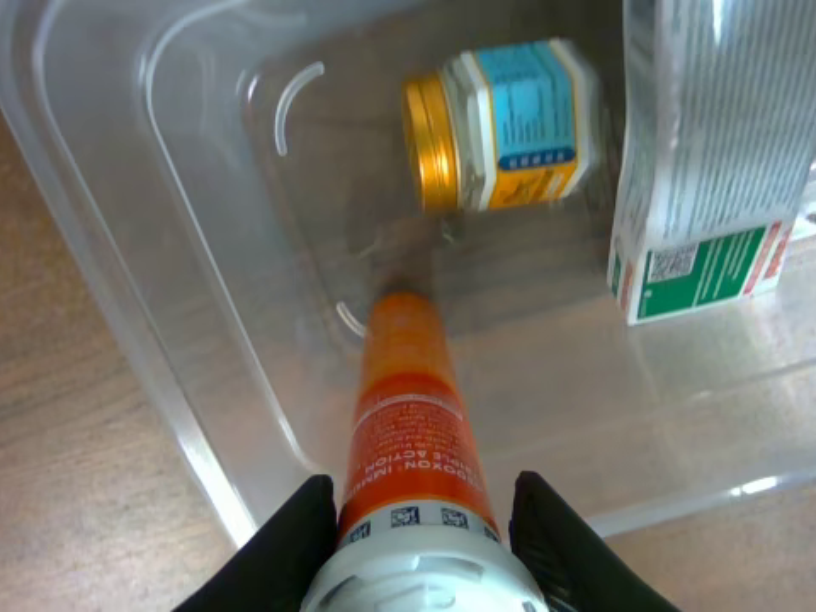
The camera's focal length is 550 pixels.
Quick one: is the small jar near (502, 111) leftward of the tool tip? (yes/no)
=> no
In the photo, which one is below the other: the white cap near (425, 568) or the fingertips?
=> the white cap near (425, 568)
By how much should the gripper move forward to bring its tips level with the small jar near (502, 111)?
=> approx. 7.6 centimeters
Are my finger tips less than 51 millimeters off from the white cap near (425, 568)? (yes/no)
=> yes
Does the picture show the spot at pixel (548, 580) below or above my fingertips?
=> below
